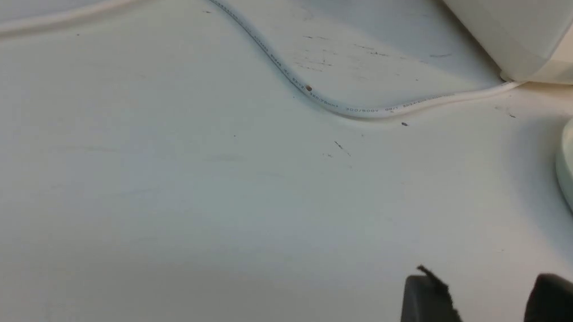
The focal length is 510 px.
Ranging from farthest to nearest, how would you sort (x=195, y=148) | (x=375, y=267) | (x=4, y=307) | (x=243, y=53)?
1. (x=243, y=53)
2. (x=195, y=148)
3. (x=375, y=267)
4. (x=4, y=307)

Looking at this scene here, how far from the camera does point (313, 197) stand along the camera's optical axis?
0.277m

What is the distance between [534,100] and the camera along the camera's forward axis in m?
0.420

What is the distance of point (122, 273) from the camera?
21.7 cm

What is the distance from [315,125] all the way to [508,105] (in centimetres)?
17.8

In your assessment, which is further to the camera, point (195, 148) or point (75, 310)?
point (195, 148)

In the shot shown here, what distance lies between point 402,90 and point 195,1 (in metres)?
0.169

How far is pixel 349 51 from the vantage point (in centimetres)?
40.1

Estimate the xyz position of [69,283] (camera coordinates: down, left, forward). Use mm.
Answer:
(50, 88, 207)

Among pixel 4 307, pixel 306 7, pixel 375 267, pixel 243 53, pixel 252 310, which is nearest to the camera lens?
pixel 4 307

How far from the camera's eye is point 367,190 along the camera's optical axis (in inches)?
11.51

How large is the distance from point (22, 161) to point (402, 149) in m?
0.217

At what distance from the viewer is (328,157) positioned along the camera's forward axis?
0.999 feet

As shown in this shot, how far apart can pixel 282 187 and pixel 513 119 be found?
21.4 cm

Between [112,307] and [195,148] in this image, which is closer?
[112,307]

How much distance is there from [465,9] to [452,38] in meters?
0.027

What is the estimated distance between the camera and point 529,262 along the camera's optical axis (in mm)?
285

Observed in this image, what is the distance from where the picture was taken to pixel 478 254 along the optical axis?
0.279 m

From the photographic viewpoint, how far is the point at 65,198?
0.774ft

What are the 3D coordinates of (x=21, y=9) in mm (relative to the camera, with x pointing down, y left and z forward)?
(-95, 167, 329)

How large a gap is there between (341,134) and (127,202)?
0.141 metres

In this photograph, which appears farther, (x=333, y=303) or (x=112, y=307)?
(x=333, y=303)

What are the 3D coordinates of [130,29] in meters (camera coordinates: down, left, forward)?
(-0.087, 0.103, 0.344)
